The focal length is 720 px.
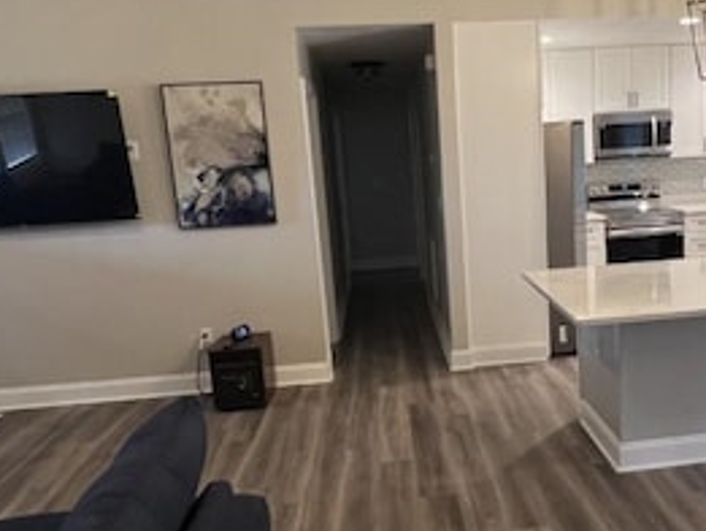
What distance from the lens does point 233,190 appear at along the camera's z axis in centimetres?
492

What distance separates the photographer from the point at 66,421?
16.2 ft

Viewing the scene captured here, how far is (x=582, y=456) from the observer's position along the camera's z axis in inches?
139

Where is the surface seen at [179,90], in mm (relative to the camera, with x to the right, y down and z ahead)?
(-1016, -1090, 4818)

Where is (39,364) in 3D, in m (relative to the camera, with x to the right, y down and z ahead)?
(-2.00, 0.67, 5.22)

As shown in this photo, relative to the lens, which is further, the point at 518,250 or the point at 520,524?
the point at 518,250

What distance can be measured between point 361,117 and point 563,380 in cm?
540

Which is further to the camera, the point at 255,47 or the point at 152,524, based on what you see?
the point at 255,47

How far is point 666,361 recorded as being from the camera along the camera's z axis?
3.24m

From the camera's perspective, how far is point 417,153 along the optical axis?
7557mm

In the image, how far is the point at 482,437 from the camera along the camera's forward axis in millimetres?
3911

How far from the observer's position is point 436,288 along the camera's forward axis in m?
6.21

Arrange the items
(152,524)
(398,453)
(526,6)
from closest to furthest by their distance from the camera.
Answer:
(152,524) < (398,453) < (526,6)

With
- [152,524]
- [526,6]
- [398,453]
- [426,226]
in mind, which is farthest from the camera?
[426,226]

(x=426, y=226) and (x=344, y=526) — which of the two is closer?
(x=344, y=526)

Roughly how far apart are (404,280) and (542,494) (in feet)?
18.6

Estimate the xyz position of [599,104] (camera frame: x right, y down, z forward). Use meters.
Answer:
(2.18, -1.40, 5.98)

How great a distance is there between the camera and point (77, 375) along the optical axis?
17.2 feet

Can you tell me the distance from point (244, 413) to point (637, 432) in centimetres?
248

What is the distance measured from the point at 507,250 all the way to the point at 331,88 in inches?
170

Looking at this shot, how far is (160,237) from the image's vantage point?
5.04 metres

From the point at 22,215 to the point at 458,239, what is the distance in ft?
9.13

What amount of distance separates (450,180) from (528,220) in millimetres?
636
